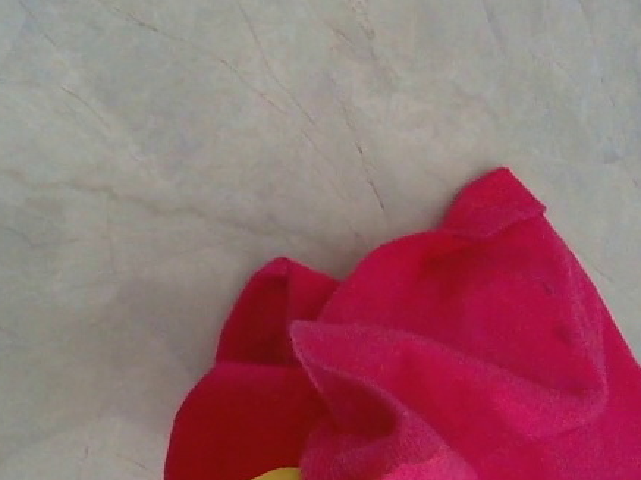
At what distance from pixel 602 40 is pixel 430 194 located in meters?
0.119

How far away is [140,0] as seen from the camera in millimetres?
165

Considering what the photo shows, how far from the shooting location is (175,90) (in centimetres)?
17.0

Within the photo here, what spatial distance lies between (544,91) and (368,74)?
87 millimetres

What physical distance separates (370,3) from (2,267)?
0.144 m

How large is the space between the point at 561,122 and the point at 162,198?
0.567 feet

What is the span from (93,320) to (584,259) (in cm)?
20.7

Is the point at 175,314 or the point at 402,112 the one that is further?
the point at 402,112

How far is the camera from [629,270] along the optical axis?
0.900 ft

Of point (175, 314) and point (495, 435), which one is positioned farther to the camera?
point (495, 435)

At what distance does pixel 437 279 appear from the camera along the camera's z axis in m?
0.205

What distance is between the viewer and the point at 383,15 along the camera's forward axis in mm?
206

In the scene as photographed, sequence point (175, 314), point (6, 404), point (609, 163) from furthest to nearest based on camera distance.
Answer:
point (609, 163), point (175, 314), point (6, 404)

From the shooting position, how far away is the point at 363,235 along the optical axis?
201 mm

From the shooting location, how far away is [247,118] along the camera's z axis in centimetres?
18.1

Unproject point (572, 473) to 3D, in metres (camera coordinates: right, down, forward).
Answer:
(0.106, 0.098, 0.237)

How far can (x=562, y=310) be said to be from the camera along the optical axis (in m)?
0.224

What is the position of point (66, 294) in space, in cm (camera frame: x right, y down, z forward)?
(-6.9, 1.5, 15.4)

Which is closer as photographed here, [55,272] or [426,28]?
[55,272]

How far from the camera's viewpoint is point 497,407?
20.1 cm

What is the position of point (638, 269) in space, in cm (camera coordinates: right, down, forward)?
(15.2, 1.4, 27.7)

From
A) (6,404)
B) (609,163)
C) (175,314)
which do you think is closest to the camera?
(6,404)
